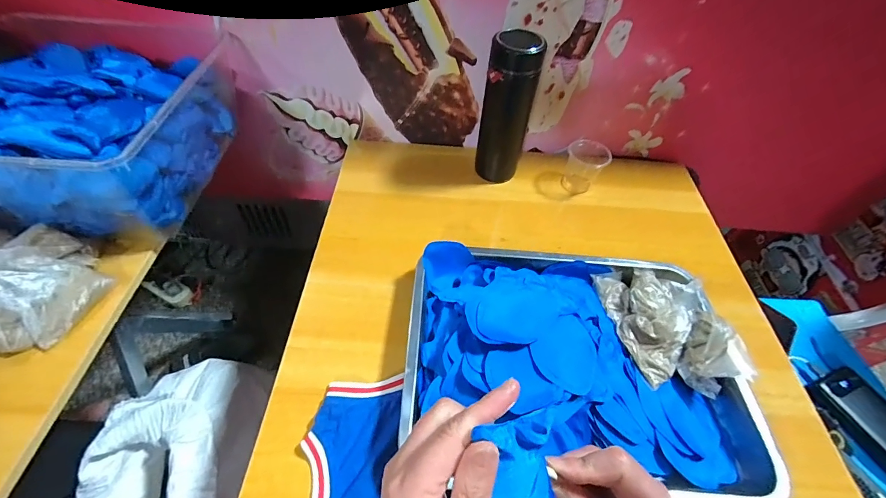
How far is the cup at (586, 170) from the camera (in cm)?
60.7
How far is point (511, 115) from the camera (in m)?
0.538
